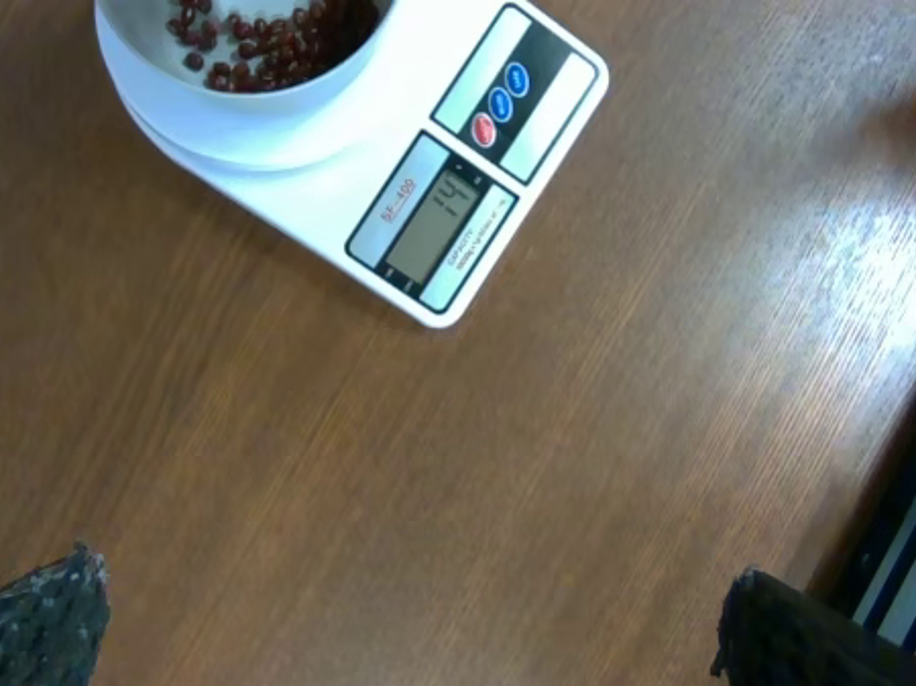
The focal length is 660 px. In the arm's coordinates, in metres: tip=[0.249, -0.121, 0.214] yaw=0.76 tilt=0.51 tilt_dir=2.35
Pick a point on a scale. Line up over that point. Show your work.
Scale: at (393, 172)
Spot straight below the gripper: (426, 463)
Offset right in the image: about -0.017 m
Offset up in the image: about 0.135 m
Image right, in the arm's axes = (cos(yaw), sin(yaw)) = (cos(0.76), sin(0.76)) = (0.725, 0.689)
Image up, in the arm's axes = (-sin(yaw), cos(yaw)) = (-0.689, 0.725)
Move = offset right * image right + offset up * image up = -0.017 * (0.725, 0.689) + 0.135 * (-0.689, 0.725) = (-0.105, 0.086) m
Target = tip + move = (0.249, -0.121) + (-0.105, 0.086) = (0.144, -0.035) m
Distance to move = sqrt((-0.105)^2 + 0.086^2) = 0.136 m
Lined up already (within 0.02 m)? 0.136 >= 0.02, so no
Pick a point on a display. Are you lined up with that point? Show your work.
Display: at (452, 196)
Spot straight below the gripper: (426, 463)
Offset right in the image: about 0.011 m
Offset up in the image: about 0.125 m
Image right, in the arm's axes = (cos(yaw), sin(yaw)) = (cos(0.76), sin(0.76)) = (0.725, 0.689)
Image up, in the arm's axes = (-sin(yaw), cos(yaw)) = (-0.689, 0.725)
Move = offset right * image right + offset up * image up = 0.011 * (0.725, 0.689) + 0.125 * (-0.689, 0.725) = (-0.078, 0.098) m
Target = tip + move = (0.249, -0.121) + (-0.078, 0.098) = (0.171, -0.023) m
Distance to move = sqrt((-0.078)^2 + 0.098^2) = 0.125 m
Lined up (within 0.02 m)? 0.125 >= 0.02, so no
